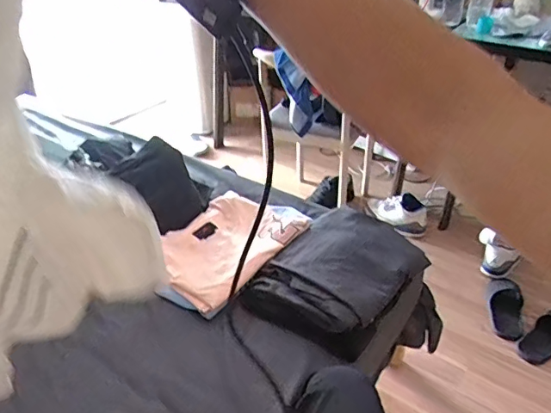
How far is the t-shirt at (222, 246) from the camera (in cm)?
113.7
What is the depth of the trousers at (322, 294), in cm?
103.4
